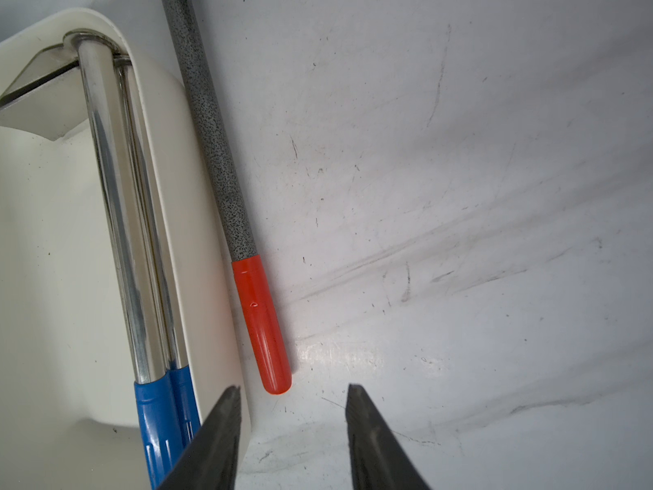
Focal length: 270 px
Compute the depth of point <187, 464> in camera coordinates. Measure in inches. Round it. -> approx. 2 in
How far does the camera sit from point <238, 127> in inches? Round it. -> approx. 9 in
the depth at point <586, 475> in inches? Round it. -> approx. 9 in
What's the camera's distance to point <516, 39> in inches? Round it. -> approx. 8 in
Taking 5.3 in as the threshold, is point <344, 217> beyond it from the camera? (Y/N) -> Y
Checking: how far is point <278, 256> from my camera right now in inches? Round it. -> approx. 9 in
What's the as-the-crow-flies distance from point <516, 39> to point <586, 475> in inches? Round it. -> approx. 11 in
